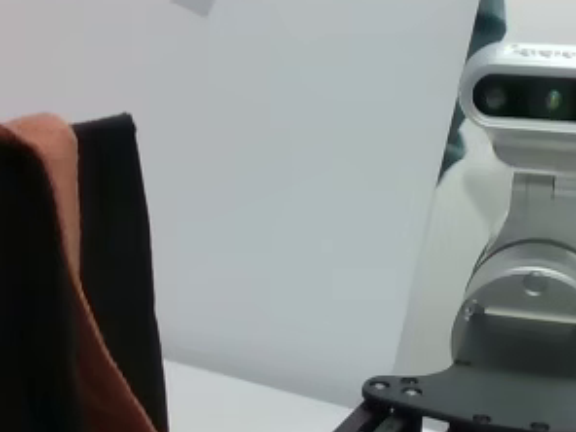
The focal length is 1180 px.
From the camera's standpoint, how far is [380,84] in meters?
0.885

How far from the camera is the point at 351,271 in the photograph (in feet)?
2.973

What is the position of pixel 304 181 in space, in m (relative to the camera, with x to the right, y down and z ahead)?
(0.013, -0.026, 0.902)

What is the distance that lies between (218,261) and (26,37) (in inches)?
8.93

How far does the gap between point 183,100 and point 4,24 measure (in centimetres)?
15.1

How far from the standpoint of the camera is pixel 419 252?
0.893 metres

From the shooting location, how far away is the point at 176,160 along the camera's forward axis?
0.914 metres

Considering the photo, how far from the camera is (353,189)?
89.8 centimetres

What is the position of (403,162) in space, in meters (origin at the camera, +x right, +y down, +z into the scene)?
(0.087, -0.040, 0.890)

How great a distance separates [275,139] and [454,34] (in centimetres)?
15.5

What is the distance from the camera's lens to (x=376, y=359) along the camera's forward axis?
91.2cm

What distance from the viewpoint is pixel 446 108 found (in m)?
0.880

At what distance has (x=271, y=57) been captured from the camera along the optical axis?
2.933 ft

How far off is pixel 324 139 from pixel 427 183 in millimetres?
85

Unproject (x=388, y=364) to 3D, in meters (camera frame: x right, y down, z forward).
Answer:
(0.077, 0.115, 0.911)

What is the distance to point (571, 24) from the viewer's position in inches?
68.28

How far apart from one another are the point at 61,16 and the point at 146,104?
0.093 m
